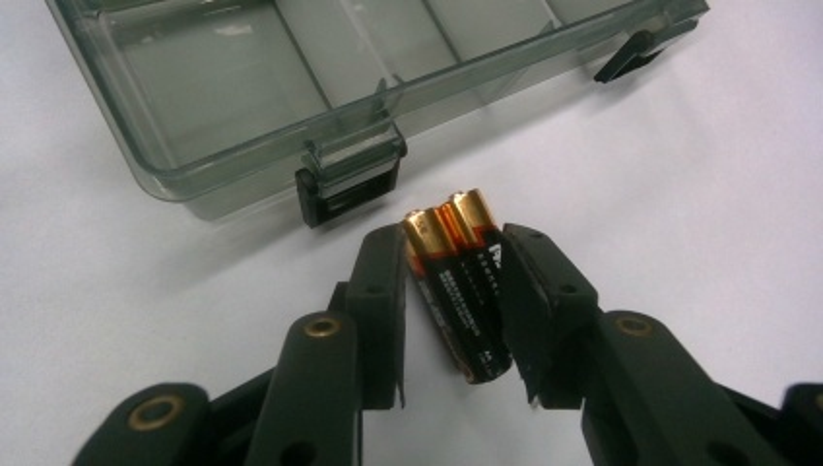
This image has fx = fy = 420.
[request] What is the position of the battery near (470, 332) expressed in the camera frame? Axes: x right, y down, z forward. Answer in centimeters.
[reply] [1.5, 2.5, 10.5]
